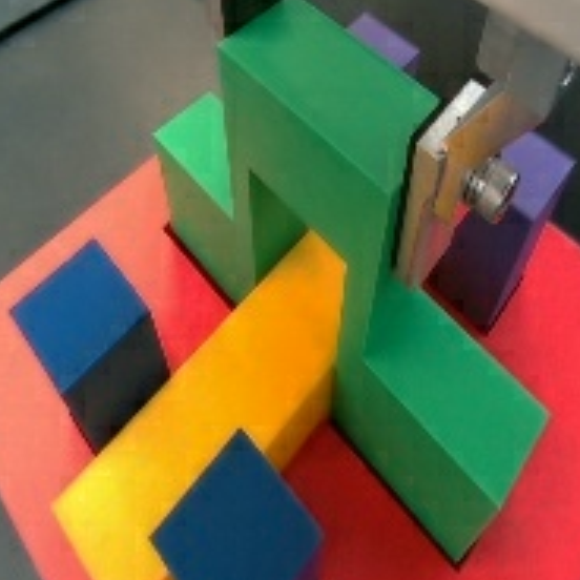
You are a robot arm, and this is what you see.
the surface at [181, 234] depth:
22.8 centimetres
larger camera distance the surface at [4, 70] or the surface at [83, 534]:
the surface at [4, 70]
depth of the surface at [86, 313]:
14.7 centimetres
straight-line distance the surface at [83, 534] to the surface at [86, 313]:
4.8 centimetres
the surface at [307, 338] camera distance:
17.4 centimetres
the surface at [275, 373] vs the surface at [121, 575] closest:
the surface at [121, 575]
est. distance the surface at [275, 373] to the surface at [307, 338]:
1.5 centimetres
